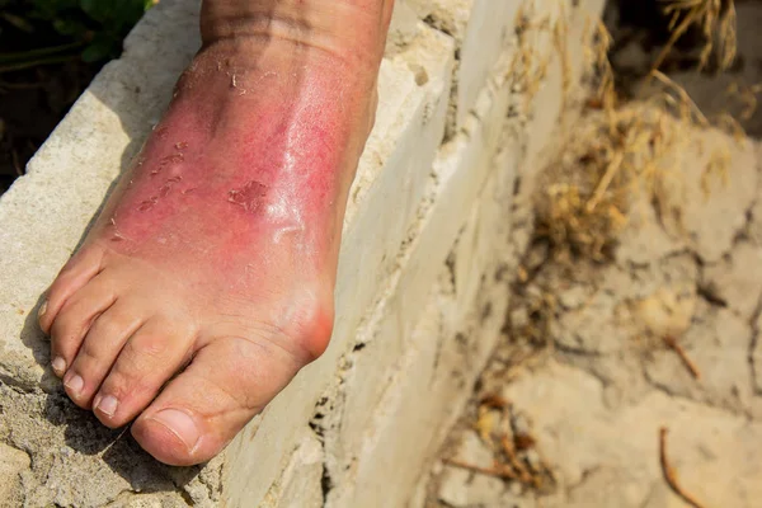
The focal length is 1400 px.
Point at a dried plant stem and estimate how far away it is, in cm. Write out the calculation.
Location: (483, 470)
Edge pixels: (443, 460), (517, 478)
Apparent size = sqrt((517 - 443)^2 + (478 - 460)^2) = 76 px
Real size ≈ 3.8 cm
Depth = focal length * real size / apparent size = 1400 * 3.8 / 76 = 70.0 cm
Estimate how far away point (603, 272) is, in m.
0.761
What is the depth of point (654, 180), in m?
0.782
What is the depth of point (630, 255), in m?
0.762
